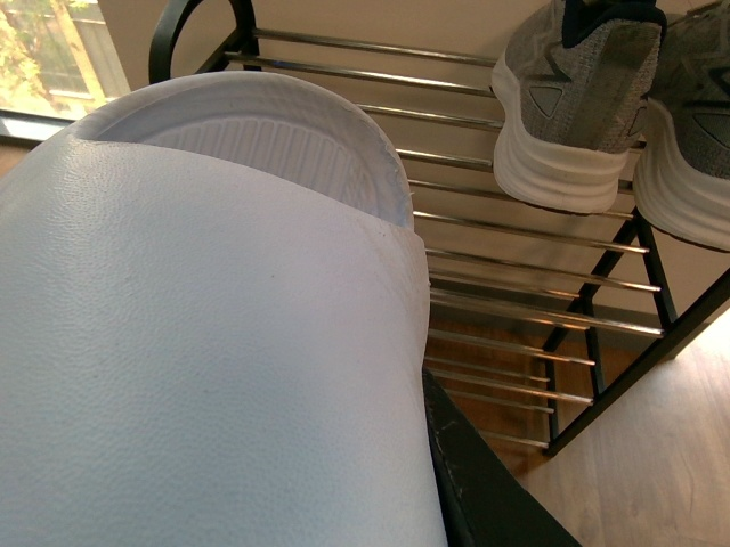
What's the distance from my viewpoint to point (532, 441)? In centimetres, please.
68.8
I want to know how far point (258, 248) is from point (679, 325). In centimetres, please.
42.9
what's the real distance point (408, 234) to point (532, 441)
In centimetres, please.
69.5
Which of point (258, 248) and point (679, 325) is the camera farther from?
point (679, 325)
